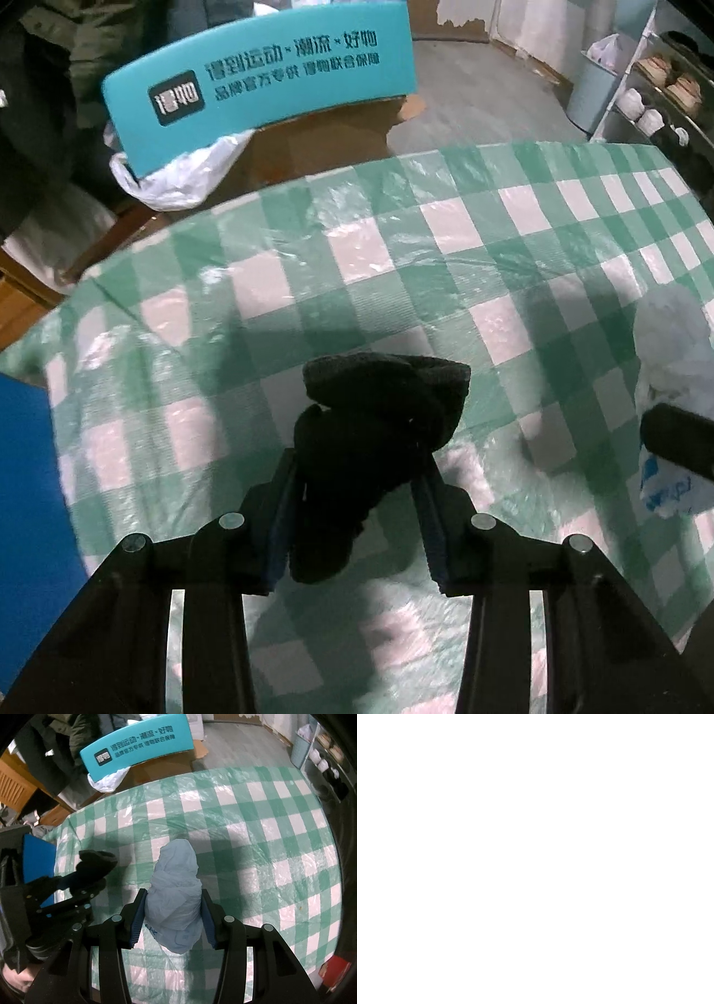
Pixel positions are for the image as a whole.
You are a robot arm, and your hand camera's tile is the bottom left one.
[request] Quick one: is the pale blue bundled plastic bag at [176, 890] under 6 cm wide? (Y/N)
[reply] Y
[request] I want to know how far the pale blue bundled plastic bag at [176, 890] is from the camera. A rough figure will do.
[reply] approximately 10 cm
